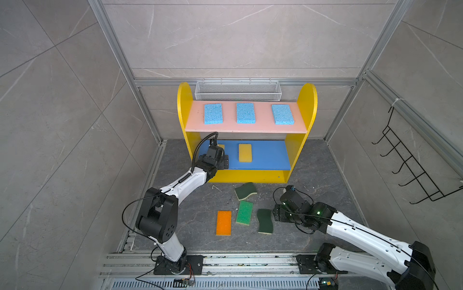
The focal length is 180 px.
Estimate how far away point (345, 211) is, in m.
0.903
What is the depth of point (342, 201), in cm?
94.1
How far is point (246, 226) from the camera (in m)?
0.857
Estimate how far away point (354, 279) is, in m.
0.721
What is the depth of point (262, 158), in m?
0.932
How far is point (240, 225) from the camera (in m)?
0.860
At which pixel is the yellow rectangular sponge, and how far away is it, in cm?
(245, 151), 94.9 cm
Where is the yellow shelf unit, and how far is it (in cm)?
(262, 143), 99.0 cm
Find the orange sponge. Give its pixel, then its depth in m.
(223, 219), 0.862 m
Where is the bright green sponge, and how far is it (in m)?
(243, 215), 0.871 m
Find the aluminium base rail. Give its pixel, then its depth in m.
(261, 272), 0.742 m
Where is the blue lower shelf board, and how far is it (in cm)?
(266, 155), 94.7 cm
